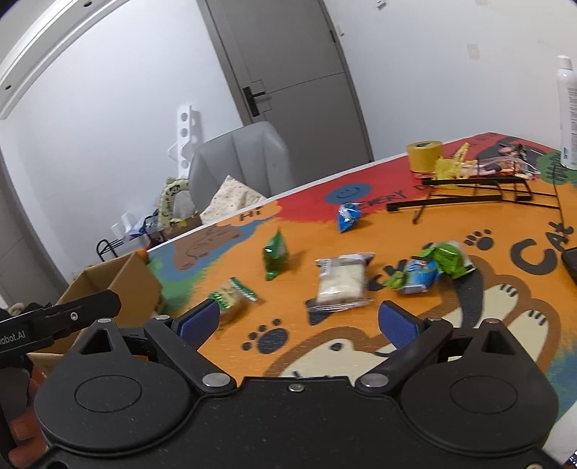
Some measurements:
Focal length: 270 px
Where in the image do you see a blue pack, and how far from the camera (in millimetres)? (Use 'null' if it's out of view.) Answer: (348, 215), 400 millimeters
How far is it from the spot at pixel (396, 280) over to the spot at pixel (217, 248)? Answer: Around 360 millimeters, point to point.
what depth is the green triangular pack at (276, 254) at
(Use 'null' if it's out of view.) Answer: The depth is 352 millimeters.
depth of the spot at pixel (250, 161) Answer: I'd say 1124 millimeters.
Find the distance between the spot at pixel (249, 42) and the green-striped cracker pack at (233, 298). (Use 'null' if it's out of view.) Answer: About 1943 millimeters apart.
